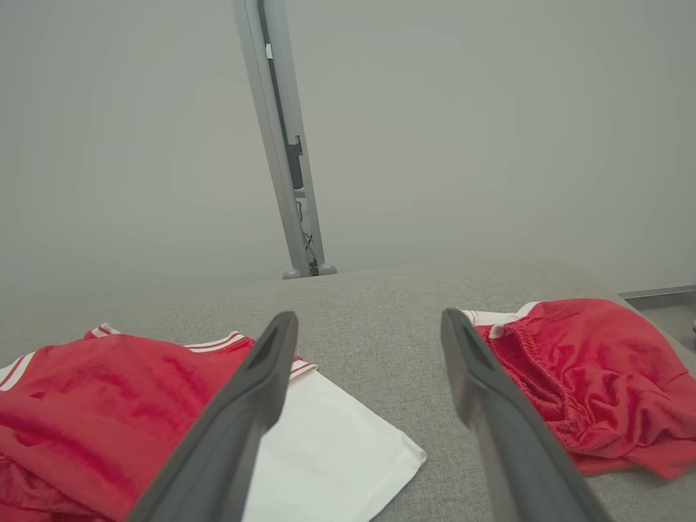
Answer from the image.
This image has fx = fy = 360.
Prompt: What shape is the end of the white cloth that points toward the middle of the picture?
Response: It comes to a corner with a slightly rounded tip.

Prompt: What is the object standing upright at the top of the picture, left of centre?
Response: A grey metal post

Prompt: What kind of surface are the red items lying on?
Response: A grey, fabric-like surface

Prompt: For this image, determine the depth of the grey metal post at <281, 138>. I need it in millimetres.
Response: Somewhere near 671 mm.

